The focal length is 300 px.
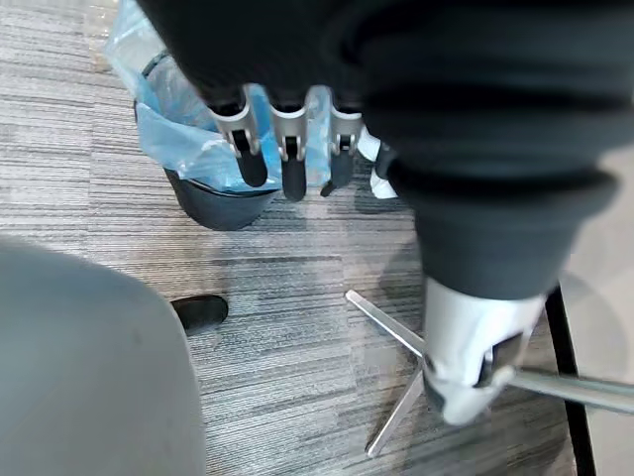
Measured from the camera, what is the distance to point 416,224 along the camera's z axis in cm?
6.3

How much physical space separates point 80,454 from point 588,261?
0.991 m

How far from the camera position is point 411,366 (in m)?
0.679

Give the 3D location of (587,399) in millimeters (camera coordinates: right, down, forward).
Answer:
(316, 186, 362)

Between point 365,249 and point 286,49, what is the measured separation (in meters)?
0.646

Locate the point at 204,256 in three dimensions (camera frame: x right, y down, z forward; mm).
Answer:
(-232, 20, 566)

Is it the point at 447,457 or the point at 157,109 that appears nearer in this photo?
the point at 157,109

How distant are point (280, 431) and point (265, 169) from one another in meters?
0.557

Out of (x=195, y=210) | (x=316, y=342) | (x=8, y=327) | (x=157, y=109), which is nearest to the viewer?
(x=8, y=327)

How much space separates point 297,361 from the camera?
0.594m

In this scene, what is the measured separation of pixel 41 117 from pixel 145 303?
1.957 ft

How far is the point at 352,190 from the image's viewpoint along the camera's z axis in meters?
0.715

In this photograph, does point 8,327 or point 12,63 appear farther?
point 12,63

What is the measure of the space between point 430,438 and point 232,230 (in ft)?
2.027

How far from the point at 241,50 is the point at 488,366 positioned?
8.7 cm

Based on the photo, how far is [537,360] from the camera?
2.608 feet

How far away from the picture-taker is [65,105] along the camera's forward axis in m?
0.528

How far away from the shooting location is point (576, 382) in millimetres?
386

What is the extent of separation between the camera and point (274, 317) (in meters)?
0.594

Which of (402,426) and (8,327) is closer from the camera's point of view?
(8,327)

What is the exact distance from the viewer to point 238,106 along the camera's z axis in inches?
4.51

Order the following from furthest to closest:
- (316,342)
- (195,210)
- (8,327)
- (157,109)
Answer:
(316,342), (195,210), (157,109), (8,327)

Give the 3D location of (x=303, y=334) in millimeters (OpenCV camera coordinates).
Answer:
(-48, 180, 609)
